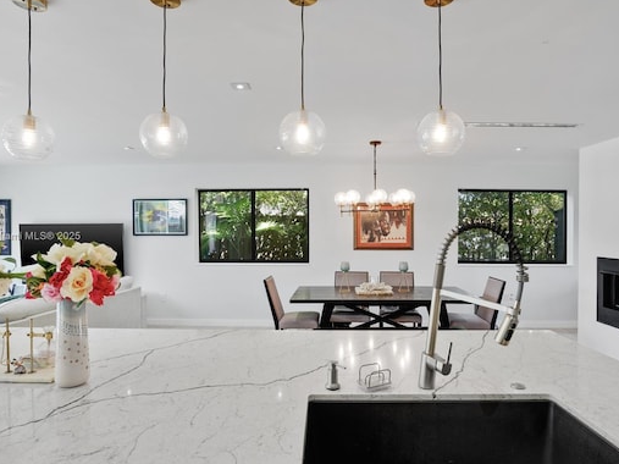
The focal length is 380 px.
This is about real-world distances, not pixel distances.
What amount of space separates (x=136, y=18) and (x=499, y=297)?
3861mm

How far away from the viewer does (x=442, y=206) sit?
5.64 metres

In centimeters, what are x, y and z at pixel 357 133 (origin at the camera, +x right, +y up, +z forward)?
(50, 103, 395)

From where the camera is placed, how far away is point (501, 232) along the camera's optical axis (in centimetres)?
106

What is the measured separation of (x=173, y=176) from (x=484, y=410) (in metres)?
5.57

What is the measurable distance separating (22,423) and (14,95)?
2.84m

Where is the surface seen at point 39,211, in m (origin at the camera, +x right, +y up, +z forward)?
(-4.24, 0.31, 6.00)

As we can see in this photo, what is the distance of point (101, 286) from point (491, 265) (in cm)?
556

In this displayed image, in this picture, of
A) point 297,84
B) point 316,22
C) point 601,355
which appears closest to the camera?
point 601,355

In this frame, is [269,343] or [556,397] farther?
[269,343]

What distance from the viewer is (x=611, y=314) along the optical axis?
13.3 ft

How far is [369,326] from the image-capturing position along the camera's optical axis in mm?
4432

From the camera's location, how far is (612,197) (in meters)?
4.00

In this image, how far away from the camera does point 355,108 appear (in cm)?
313

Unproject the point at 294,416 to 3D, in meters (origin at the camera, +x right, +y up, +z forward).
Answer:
(-0.04, -0.50, 1.00)

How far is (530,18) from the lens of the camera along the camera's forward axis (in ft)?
5.98

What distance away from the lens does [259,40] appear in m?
2.07

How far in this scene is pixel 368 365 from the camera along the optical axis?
1313 millimetres

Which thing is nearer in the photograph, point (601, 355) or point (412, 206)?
point (601, 355)

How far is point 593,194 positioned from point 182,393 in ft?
16.0

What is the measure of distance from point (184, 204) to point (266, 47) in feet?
13.6

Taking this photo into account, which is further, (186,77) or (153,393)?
(186,77)

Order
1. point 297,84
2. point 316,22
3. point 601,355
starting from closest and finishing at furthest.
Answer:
point 601,355
point 316,22
point 297,84
